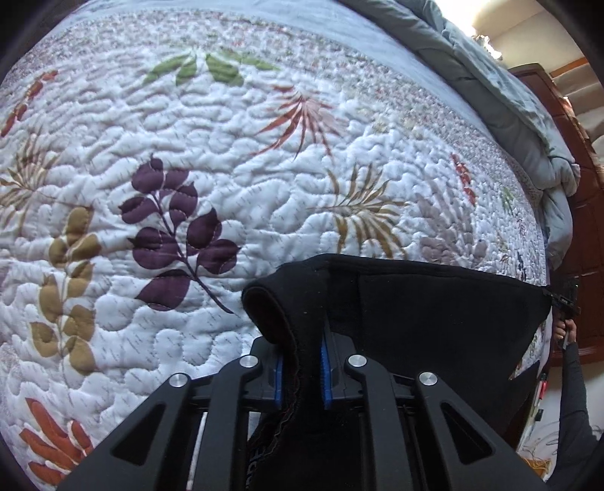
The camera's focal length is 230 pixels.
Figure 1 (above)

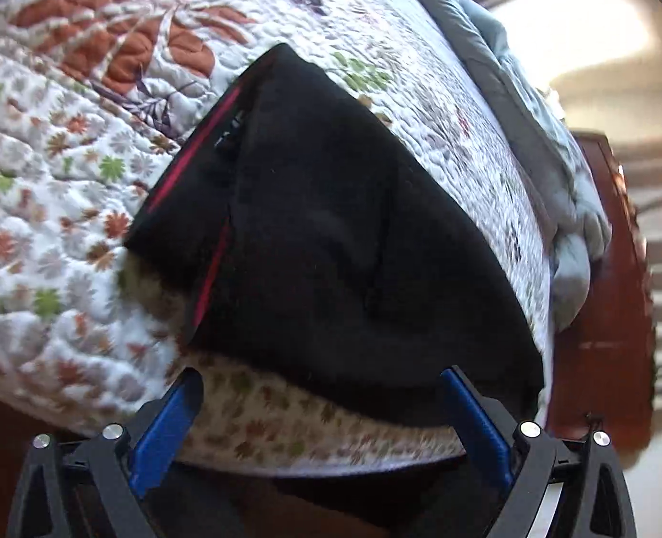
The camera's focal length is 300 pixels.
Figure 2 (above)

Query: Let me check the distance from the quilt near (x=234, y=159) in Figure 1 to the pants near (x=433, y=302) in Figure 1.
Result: 18.7 cm
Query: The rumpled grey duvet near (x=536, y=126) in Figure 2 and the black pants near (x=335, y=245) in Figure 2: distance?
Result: 98.7 cm
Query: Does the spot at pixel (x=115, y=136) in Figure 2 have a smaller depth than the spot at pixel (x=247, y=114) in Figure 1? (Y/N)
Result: Y
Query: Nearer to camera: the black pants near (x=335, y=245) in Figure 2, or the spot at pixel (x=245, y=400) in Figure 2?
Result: the spot at pixel (x=245, y=400) in Figure 2
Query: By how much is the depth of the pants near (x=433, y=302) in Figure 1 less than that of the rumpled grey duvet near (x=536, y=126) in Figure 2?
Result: 54.1 cm
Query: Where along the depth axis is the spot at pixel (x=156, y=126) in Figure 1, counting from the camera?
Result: 11.5 cm
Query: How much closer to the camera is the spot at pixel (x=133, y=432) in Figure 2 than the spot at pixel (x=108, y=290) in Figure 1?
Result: 2.8 cm
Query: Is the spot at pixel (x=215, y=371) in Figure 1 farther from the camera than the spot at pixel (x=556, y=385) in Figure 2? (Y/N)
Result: N
